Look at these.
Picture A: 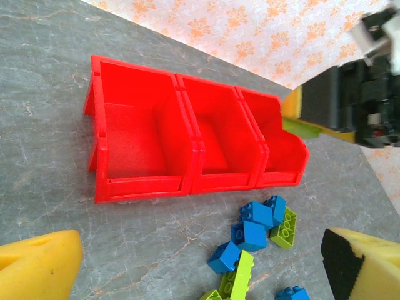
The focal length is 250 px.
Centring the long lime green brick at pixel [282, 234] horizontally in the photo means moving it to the left.
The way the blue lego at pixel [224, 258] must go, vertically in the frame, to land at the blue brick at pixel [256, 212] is up.
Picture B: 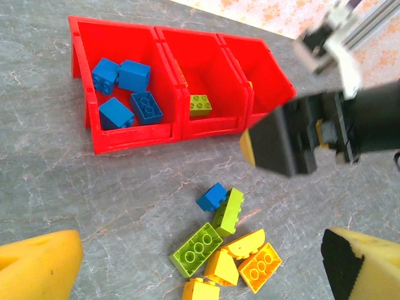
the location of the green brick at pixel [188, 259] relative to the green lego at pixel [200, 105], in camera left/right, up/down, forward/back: 2cm to the left, 21cm down and 12cm back
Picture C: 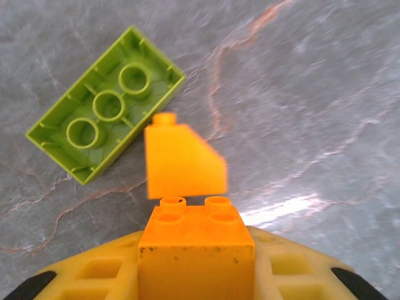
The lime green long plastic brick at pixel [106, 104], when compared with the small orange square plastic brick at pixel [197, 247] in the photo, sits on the left.
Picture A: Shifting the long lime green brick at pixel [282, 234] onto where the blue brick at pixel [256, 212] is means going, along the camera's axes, 4cm to the left, 4cm up and 1cm back.
